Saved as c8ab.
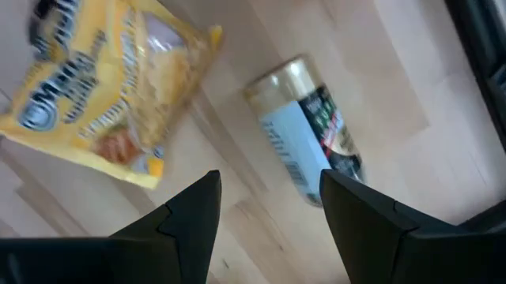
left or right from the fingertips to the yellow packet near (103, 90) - left
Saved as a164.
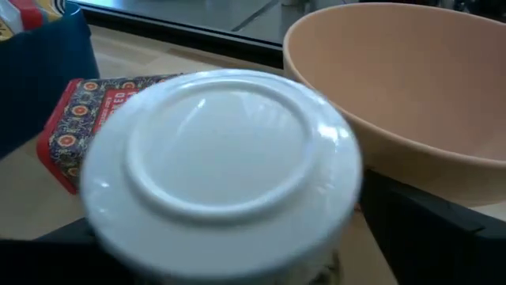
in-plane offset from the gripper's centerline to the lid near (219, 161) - left: 0.6 inches / up: 1.5 inches
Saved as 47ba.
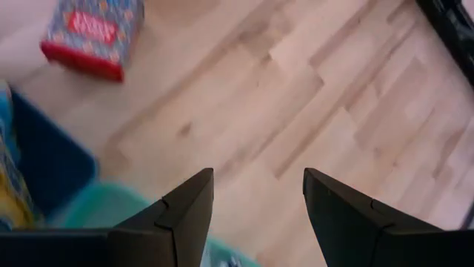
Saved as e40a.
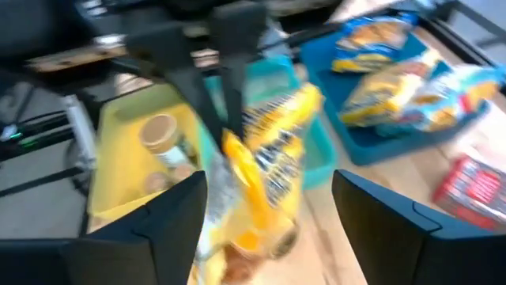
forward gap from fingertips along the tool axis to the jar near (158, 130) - 11.0 inches
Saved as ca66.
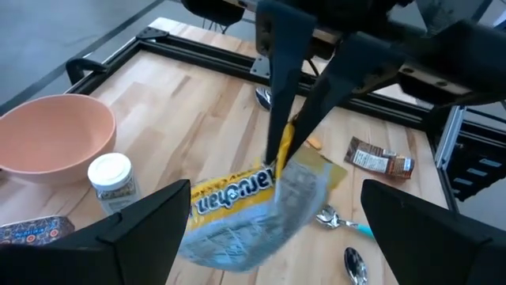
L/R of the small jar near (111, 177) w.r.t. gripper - left
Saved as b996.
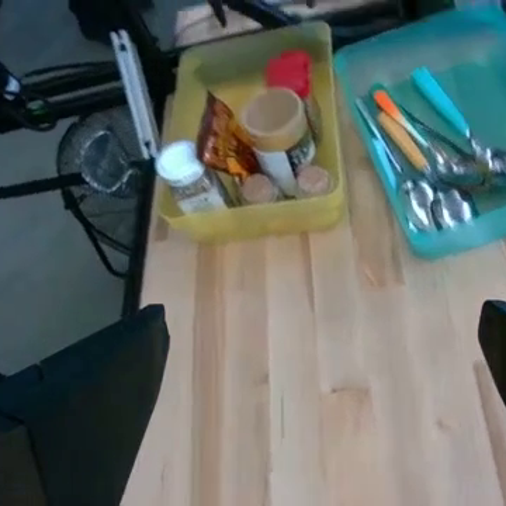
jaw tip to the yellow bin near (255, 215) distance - 13.6 inches
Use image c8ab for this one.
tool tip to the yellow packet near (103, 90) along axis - 2.9 inches
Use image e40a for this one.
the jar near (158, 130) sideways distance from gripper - left: 6.0 inches
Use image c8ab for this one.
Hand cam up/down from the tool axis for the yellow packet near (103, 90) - up
